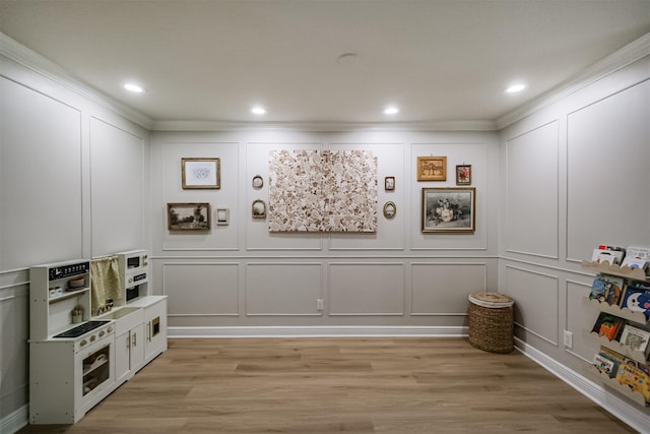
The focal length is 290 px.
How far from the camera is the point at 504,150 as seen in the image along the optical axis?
3.60 m

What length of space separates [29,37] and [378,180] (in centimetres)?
326

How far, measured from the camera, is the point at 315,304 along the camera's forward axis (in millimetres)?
3727

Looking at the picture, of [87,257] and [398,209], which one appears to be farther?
[398,209]

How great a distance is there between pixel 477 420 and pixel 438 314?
5.26ft

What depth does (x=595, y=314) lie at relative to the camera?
2.41 m

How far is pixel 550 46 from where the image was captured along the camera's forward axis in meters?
2.02

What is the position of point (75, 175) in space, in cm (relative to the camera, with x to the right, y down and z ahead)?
(-218, -36, 256)

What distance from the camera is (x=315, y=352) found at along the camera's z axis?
3256 millimetres

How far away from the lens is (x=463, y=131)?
12.1ft

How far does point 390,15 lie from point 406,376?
2.88 meters

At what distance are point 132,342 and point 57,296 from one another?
80 cm

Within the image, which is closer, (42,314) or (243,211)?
(42,314)

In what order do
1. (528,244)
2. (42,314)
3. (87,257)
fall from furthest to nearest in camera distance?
1. (528,244)
2. (87,257)
3. (42,314)

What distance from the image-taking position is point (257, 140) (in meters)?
3.71

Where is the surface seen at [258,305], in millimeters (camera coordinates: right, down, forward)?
(-841, 1117, 3703)

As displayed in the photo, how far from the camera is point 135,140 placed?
11.2 ft

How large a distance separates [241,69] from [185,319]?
3.00m

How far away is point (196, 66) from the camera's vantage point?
2289 millimetres

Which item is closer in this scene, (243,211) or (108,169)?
(108,169)

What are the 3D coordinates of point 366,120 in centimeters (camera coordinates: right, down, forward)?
(50, -118, 358)

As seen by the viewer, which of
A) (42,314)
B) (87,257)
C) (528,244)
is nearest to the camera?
(42,314)

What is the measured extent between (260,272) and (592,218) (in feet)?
11.0
